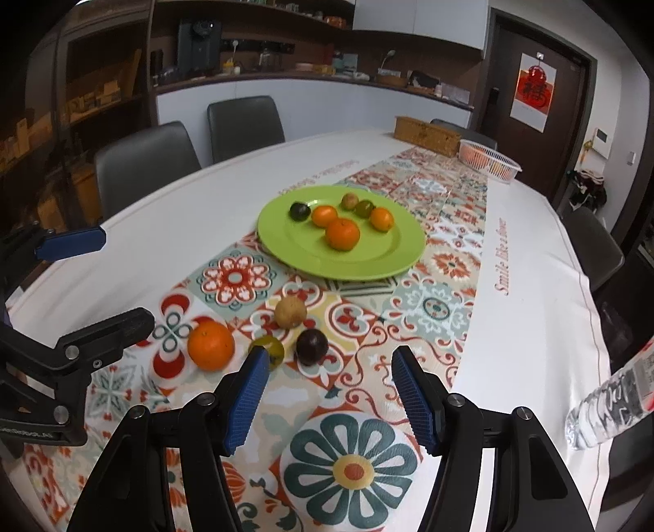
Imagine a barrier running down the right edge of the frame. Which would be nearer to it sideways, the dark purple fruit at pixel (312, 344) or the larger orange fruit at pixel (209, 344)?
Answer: the dark purple fruit
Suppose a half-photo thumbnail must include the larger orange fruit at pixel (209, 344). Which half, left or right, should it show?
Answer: left
